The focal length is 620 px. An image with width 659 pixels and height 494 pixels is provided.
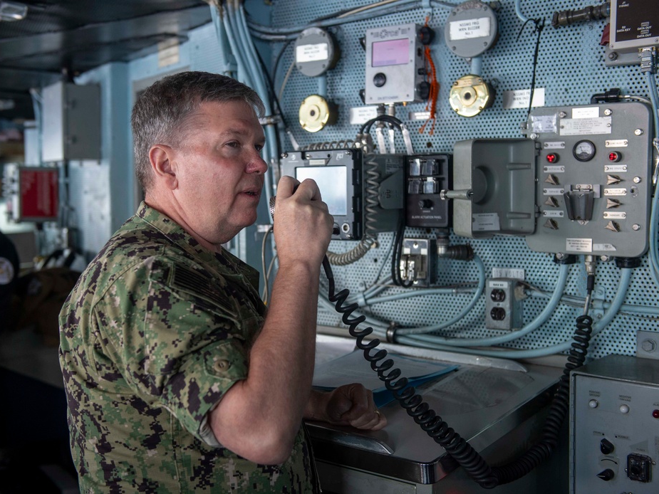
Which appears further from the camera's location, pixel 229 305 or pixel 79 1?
pixel 79 1

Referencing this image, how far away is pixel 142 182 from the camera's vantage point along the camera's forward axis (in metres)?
1.42

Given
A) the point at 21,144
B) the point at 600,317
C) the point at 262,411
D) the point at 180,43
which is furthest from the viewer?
the point at 21,144

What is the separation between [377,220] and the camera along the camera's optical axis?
6.81 ft

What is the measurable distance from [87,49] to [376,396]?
284 centimetres

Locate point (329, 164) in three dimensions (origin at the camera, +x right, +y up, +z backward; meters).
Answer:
(0.00, 0.27, -2.04)

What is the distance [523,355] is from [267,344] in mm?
1244

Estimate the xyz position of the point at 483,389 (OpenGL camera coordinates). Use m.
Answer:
(0.46, -0.43, -1.87)

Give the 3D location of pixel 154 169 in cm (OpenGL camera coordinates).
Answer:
(-38, 17, -135)

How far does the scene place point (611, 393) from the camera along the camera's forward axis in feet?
5.47

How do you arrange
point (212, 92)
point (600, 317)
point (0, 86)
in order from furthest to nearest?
point (0, 86) → point (600, 317) → point (212, 92)

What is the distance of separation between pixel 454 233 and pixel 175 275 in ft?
3.68

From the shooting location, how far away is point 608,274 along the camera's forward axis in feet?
6.51

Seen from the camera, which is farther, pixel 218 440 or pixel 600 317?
pixel 600 317

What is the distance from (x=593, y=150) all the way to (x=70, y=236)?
350 cm

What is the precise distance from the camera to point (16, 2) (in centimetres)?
268

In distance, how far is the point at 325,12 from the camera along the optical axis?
99.3 inches

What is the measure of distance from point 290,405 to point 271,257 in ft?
5.63

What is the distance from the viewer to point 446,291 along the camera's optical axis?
2.26 m

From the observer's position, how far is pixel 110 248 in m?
1.22

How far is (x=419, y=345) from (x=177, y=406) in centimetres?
139

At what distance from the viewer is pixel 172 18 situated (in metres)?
2.90

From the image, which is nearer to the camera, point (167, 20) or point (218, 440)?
point (218, 440)
